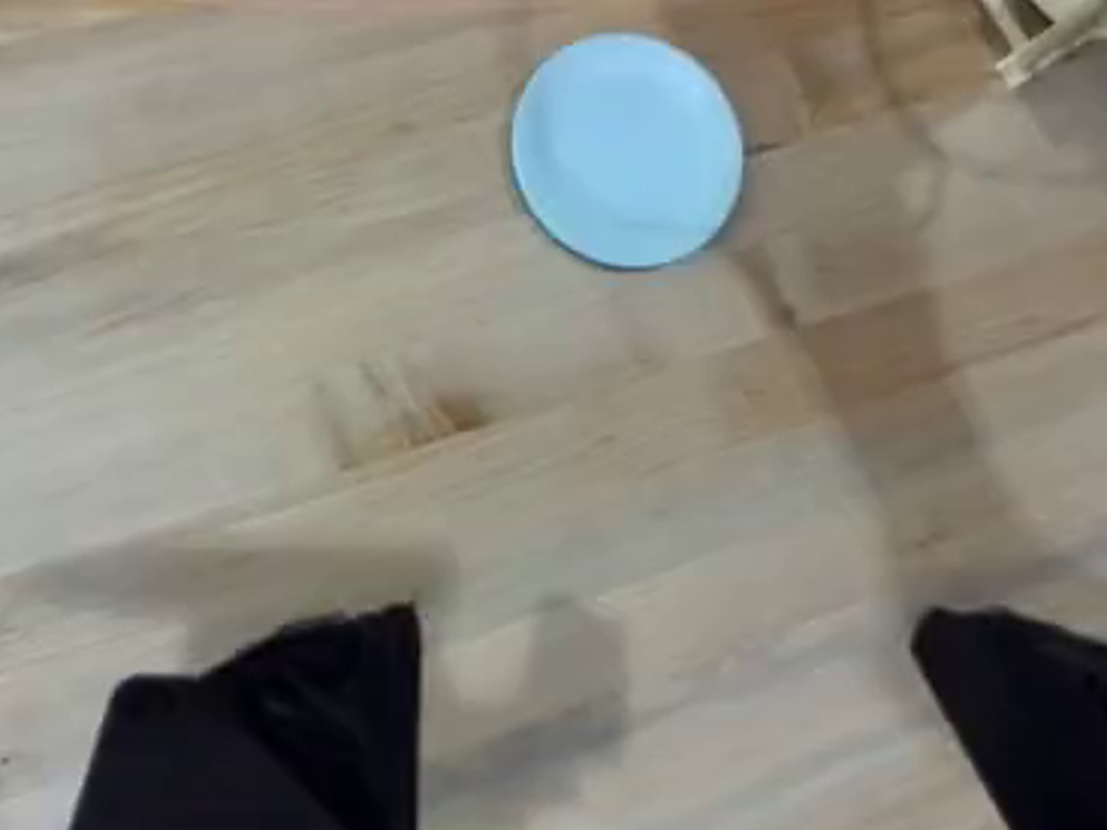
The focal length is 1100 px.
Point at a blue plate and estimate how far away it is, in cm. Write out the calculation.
Position in the image: (628, 149)
Edge pixels: (508, 152), (746, 152)
Span in the image = 746 - 508 = 238 px
Physical span: about 11.8 cm
Depth = focal length * physical span / span in the image = 1100 * 11.8 / 238 = 54.5 cm
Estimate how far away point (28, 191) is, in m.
0.490
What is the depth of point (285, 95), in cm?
51.2
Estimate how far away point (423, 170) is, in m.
0.519
